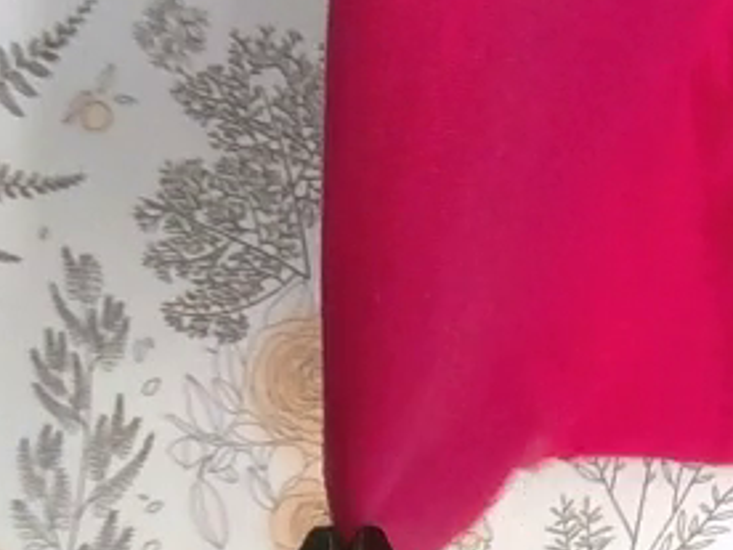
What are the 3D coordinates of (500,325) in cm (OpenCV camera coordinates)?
(3.3, 1.3, 25.9)

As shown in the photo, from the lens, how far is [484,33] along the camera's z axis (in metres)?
0.248

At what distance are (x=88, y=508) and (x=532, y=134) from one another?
0.157 m

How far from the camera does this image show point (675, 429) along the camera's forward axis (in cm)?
27.4

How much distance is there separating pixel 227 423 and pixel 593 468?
102 millimetres

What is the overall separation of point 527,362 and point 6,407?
141 mm

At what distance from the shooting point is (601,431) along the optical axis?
276 mm

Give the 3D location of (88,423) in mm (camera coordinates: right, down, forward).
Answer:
(-76, 41, 284)

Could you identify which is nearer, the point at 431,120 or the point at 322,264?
the point at 431,120

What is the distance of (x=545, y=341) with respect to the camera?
262 mm

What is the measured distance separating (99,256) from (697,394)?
16.1 cm

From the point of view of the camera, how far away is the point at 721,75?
257 millimetres

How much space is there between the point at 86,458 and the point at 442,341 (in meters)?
0.106

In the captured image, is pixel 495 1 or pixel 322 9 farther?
pixel 322 9

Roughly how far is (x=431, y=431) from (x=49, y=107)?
0.419 ft

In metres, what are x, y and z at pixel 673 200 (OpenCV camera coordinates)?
(0.075, -0.018, 0.260)

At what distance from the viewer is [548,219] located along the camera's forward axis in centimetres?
25.7

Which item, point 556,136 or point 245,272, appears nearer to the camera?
point 556,136

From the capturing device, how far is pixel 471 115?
250 millimetres

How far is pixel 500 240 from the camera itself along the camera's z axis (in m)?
0.255

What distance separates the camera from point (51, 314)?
280mm
